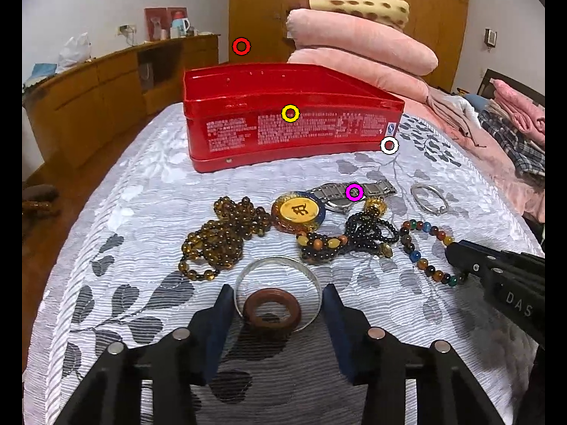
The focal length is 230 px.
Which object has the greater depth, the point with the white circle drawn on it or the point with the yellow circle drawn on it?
Looks like the point with the white circle drawn on it.

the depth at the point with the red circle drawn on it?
The depth is 304.7 centimetres.

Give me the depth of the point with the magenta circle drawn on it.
Maybe 18.5 centimetres.

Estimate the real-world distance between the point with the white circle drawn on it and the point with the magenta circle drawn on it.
About 12.9 centimetres.

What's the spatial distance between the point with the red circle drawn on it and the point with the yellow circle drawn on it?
I'd say 396.0 centimetres.

